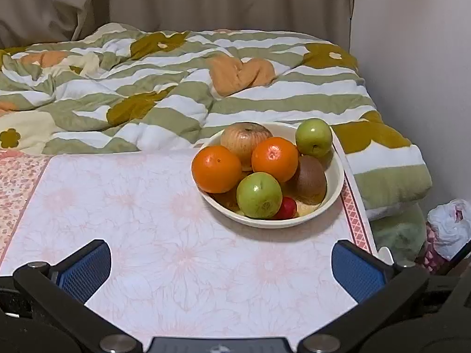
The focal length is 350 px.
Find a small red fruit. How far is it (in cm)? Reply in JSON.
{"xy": [288, 208], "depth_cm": 41.1}
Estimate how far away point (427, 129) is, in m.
0.91
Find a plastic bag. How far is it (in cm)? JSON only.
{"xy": [449, 222], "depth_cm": 72.0}
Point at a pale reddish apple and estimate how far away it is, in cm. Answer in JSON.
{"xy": [245, 136], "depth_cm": 45.7}
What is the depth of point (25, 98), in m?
1.03
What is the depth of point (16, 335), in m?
0.05
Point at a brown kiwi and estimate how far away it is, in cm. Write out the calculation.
Pixel: (310, 174)
Edge pixels: (302, 202), (318, 160)
Size in the image = √((318 − 302)² + (202 − 160)²) = 45 px
Actual size ≈ 5.8 cm
Depth = focal length × actual size / size in the image = 350 × 5.8 / 45 = 45.1 cm
